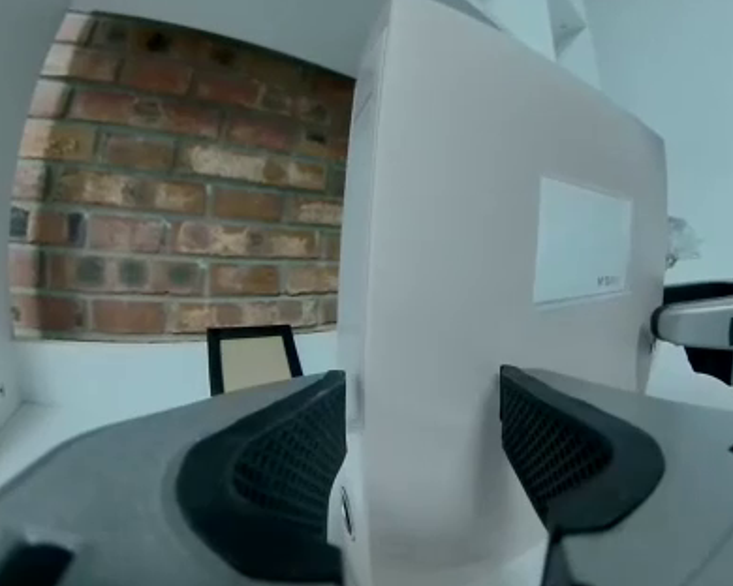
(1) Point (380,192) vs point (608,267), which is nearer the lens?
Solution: Point (380,192)
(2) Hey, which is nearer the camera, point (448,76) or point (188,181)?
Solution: Point (448,76)
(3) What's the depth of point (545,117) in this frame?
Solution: ~8.3cm
